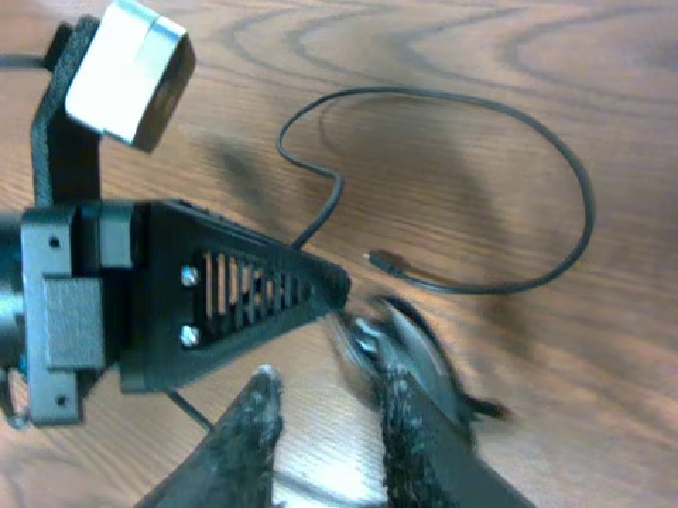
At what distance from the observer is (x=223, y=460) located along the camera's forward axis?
61 mm

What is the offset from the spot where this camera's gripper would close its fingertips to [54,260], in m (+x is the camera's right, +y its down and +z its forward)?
(-0.075, -0.033, 0.028)

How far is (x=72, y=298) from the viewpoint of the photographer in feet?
0.413

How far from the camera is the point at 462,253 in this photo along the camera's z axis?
32.2cm

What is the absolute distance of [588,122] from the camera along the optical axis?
1.052 feet

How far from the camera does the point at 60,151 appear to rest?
0.154 meters

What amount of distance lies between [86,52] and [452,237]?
0.823ft

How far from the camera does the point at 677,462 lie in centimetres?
24.8

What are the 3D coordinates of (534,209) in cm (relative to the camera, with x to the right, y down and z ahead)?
(13.2, -3.0, 31.4)

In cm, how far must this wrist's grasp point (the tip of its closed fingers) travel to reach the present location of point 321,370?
24.0

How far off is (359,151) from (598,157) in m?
0.171

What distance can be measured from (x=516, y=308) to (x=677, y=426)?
3.98 inches

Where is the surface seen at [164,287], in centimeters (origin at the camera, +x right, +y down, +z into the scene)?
(-5.8, 1.1, 15.1)

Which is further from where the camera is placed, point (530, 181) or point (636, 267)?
point (530, 181)

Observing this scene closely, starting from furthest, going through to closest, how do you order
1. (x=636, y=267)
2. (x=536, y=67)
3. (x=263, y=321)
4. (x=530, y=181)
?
(x=536, y=67) → (x=530, y=181) → (x=636, y=267) → (x=263, y=321)

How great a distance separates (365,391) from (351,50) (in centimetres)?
29.7

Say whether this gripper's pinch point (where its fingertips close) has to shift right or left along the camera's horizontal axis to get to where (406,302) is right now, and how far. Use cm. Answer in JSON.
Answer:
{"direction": "right", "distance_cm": 5.1}

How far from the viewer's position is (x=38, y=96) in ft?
1.885

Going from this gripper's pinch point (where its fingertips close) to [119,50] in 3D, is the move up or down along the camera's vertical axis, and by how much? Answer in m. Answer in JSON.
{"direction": "up", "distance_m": 0.101}

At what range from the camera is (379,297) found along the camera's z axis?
332mm

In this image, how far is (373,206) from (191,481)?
1.019 feet

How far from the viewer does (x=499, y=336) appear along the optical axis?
0.297 m

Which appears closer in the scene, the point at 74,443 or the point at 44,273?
the point at 44,273

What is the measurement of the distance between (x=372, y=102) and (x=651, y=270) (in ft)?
0.779

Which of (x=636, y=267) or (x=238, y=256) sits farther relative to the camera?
(x=636, y=267)

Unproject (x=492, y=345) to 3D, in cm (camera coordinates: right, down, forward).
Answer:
(9.8, 5.8, 29.6)

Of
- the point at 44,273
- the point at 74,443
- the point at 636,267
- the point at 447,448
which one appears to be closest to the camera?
the point at 447,448
